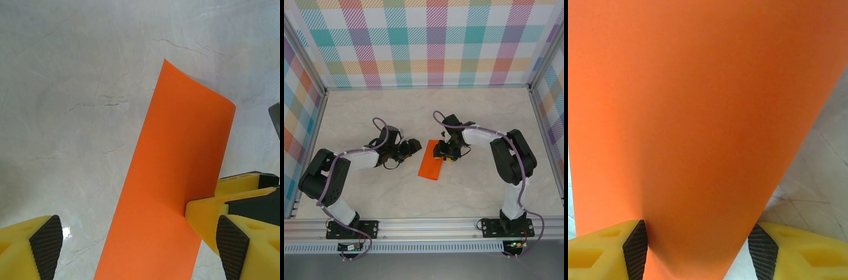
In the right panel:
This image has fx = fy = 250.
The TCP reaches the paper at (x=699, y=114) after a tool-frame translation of 1 mm left, 47 mm up and 1 mm forward.
